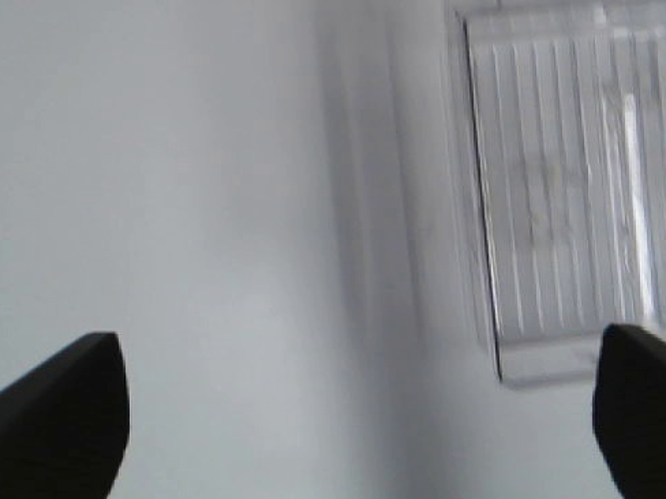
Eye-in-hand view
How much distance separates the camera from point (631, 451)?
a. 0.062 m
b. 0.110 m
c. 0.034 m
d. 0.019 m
b. 0.110 m
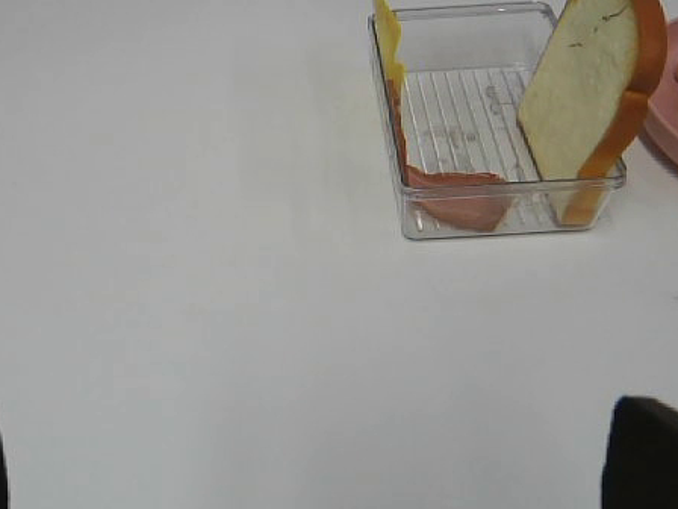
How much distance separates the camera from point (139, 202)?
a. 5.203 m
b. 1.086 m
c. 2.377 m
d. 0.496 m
d. 0.496 m
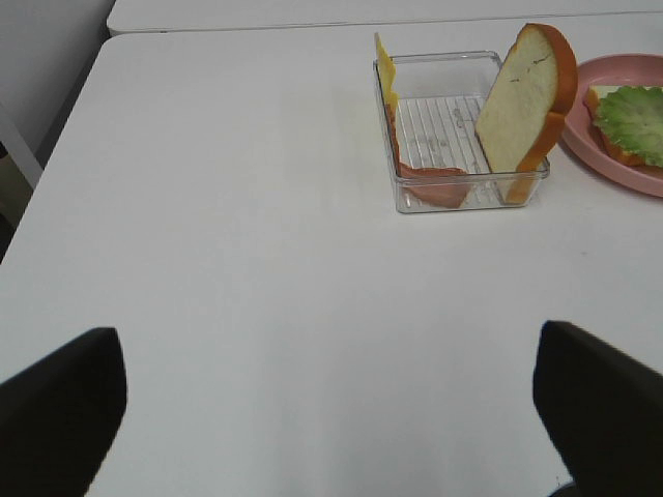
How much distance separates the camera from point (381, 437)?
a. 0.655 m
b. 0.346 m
b. 0.346 m
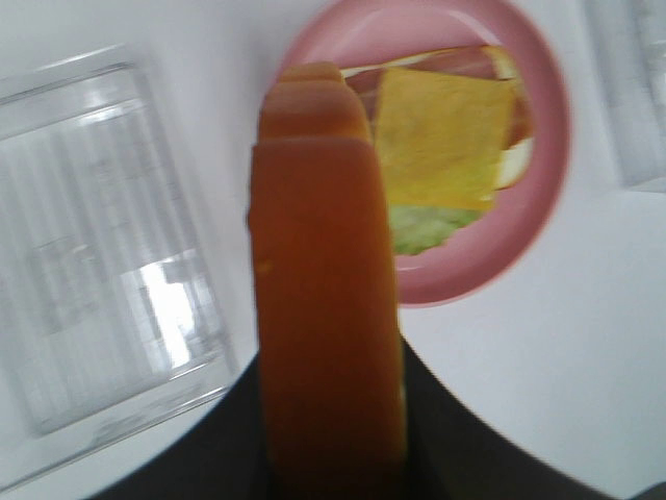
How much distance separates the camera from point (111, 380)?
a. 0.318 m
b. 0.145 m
a. 0.318 m
